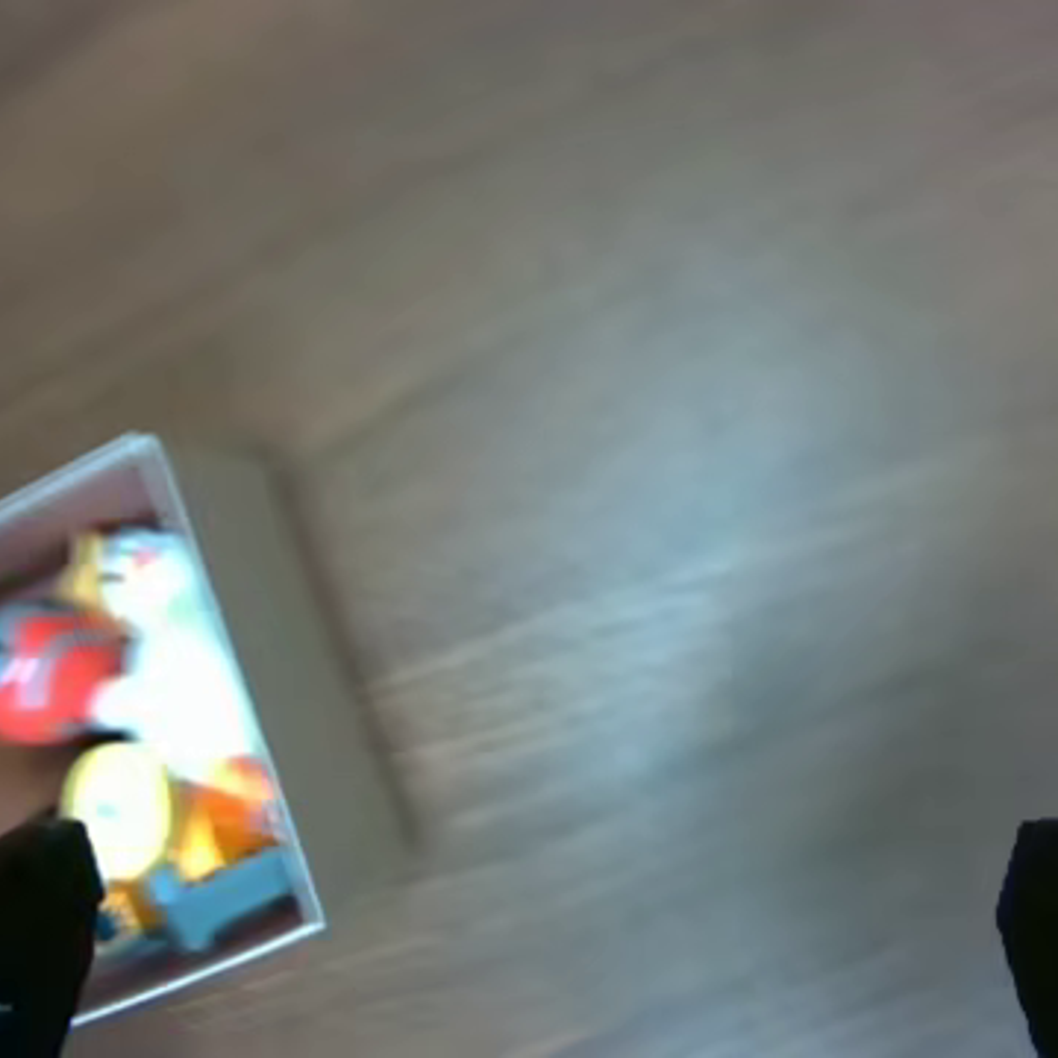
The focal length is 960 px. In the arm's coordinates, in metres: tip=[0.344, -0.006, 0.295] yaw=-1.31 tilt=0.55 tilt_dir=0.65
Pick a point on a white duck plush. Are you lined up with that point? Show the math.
White duck plush: pixel (174, 703)
Going straight down, the gripper lands at: (709, 670)
Offset right in the picture ≈ -0.202 m
Offset up in the picture ≈ -0.013 m
Picture right, in the arm's axes = (cos(yaw), sin(yaw)) = (cos(-1.31), sin(-1.31)) = (0.258, -0.966)
Picture up, in the arm's axes = (-sin(yaw), cos(yaw)) = (0.966, 0.258)
Move = offset right × picture right + offset up × picture up = -0.202 × (0.258, -0.966) + (-0.013) × (0.966, 0.258) = (-0.065, 0.192) m
Target = tip + move = (0.344, -0.006) + (-0.065, 0.192) = (0.279, 0.186) m
Length of the move = √((-0.065)² + 0.192²) = 0.203 m
Lined up (within 0.02 m)? 0.203 ≥ 0.02, so no
